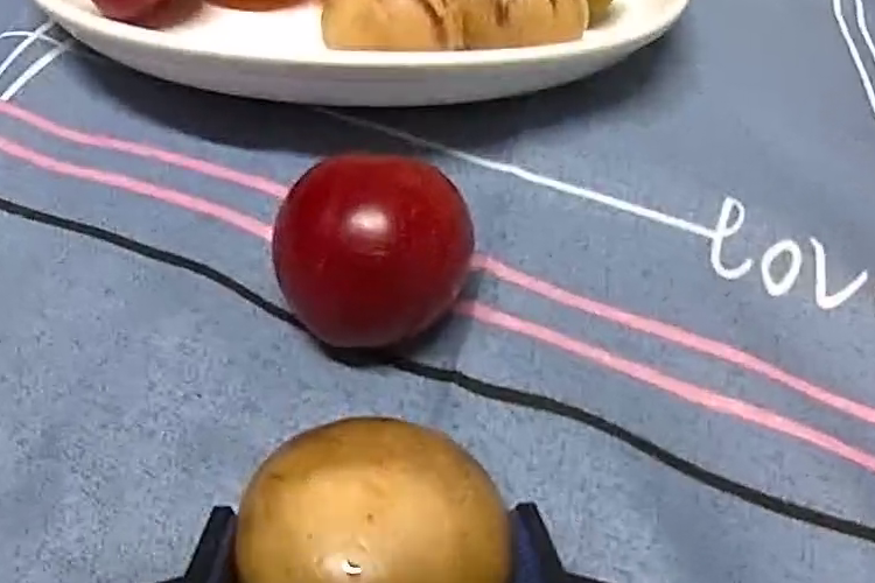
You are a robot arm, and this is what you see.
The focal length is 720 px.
Locate a white plate with one point. Write 'none' for anything that's not in the picture.
389,83
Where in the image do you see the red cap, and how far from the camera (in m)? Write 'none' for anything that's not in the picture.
none
Point to a red plum, then give the depth in m. Write 'none' for anything that's not in the picture.
372,250, 0.134 m
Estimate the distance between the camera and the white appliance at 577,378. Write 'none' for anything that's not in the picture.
none
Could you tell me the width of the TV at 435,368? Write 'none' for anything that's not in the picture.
none
